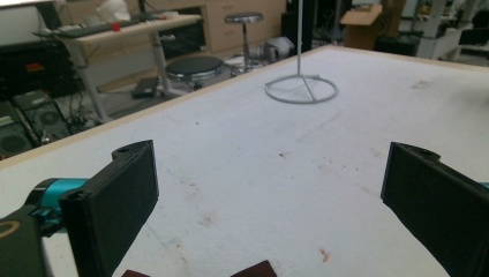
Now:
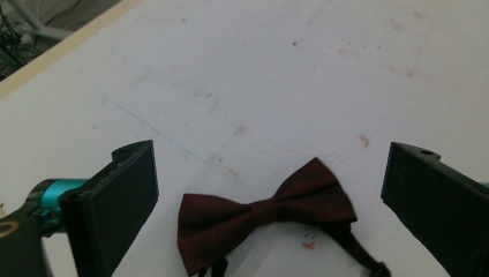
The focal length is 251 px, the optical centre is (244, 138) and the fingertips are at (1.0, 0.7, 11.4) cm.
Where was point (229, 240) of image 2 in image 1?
out of view
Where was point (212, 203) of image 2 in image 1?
out of view
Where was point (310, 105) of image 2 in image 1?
[279, 210]
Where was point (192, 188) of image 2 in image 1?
[139, 268]
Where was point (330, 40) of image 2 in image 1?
[313, 157]
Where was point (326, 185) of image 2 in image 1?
out of view
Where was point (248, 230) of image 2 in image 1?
out of view
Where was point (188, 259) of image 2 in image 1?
out of view
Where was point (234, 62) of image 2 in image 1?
[224, 162]
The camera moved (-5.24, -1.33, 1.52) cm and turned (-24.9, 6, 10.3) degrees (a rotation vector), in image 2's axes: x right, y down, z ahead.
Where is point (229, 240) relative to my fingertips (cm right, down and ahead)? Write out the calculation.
In image 1: out of view, so can't triangulate
Estimated depth ≈ 16.2 cm
Right of the camera = (x - centre x) * depth / focal length = (229 - 244) * 16.2 / 251 = -1.0 cm
Down from the camera = (y - centre y) * depth / focal length = (240 - 138) * 16.2 / 251 = 6.6 cm
Offset = (right, down, depth) - fingertips = (-1.0, 6.6, 16.2) - (1.0, 0.7, 11.4) = (-2.0, 5.9, 4.8) cm
Is that point where the fingertips would close? no
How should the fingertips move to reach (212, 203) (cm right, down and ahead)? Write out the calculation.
In image 1: out of view, so can't triangulate
Estimated depth ≈ 17.9 cm
Right of the camera = (x - centre x) * depth / focal length = (212 - 244) * 17.9 / 251 = -2.3 cm
Down from the camera = (y - centre y) * depth / focal length = (203 - 138) * 17.9 / 251 = 4.6 cm
Offset = (right, down, depth) - fingertips = (-2.3, 4.6, 17.9) - (1.0, 0.7, 11.4) = (-3.3, 3.9, 6.5) cm
Is that point where the fingertips would close? no
